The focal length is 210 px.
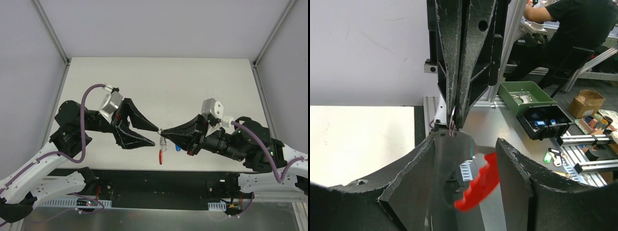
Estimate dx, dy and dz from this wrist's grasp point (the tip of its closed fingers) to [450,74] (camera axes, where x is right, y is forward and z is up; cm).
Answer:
(-1.2, 0.6, 5.0)

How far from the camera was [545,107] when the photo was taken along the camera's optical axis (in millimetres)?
864

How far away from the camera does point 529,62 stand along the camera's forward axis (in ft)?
6.796

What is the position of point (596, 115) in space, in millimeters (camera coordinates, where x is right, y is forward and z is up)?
(1564, 2399, 3)

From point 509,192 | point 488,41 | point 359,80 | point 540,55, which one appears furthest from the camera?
point 540,55

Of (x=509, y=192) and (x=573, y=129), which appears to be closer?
(x=509, y=192)

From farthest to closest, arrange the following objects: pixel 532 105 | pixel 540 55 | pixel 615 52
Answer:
pixel 615 52
pixel 540 55
pixel 532 105

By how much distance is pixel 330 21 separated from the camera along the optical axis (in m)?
0.631

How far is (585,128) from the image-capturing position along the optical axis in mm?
2282

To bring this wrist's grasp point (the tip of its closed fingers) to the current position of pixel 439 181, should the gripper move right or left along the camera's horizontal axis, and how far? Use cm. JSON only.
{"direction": "left", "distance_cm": 2.2}

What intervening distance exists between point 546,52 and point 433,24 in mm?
1870

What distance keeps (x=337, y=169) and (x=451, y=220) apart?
0.336 m

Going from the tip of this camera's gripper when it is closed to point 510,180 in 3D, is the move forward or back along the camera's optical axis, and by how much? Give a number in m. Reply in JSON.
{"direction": "back", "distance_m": 0.052}

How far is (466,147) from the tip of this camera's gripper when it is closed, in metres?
0.007

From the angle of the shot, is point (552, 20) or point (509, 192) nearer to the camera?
point (509, 192)

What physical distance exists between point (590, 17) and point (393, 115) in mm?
1504

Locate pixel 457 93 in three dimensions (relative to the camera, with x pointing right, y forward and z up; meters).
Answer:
(-0.005, 0.154, 0.016)

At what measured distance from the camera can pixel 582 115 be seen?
7.846ft

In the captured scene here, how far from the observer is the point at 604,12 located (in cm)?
142.9

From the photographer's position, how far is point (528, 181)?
7.4 cm

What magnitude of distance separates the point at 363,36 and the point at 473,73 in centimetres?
64.0

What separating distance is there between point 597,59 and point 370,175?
3157 millimetres

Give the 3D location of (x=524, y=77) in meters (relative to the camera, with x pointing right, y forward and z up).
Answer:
(0.737, 2.536, 0.455)

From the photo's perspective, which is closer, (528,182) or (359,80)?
(528,182)

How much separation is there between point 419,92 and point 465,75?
0.728 meters

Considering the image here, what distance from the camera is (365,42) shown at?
2.263 ft

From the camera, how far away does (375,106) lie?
0.856m
